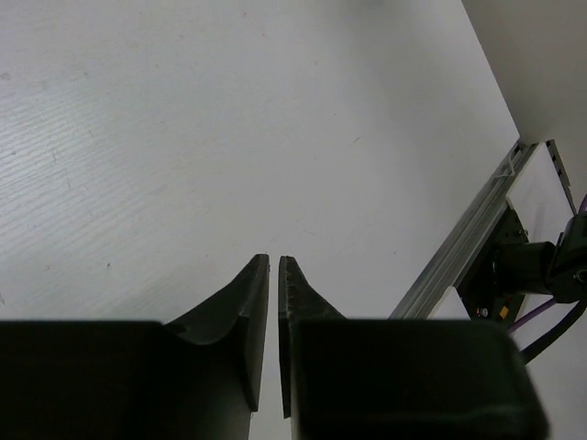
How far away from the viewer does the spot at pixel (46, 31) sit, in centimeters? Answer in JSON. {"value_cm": 21.1}
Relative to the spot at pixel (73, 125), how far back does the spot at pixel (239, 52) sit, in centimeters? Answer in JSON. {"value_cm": 7.6}
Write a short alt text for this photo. A dark robot gripper hovers over a bare, pale tabletop, with some equipment and cables off to the right.
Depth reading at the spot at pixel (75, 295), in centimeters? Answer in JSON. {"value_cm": 20.1}
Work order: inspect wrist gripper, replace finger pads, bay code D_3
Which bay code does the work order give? D_3
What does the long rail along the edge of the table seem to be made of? Metal, probably aluminium
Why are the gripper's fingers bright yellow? They aren't yellow; they're black.
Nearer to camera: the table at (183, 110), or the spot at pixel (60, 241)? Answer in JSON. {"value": "spot at pixel (60, 241)"}
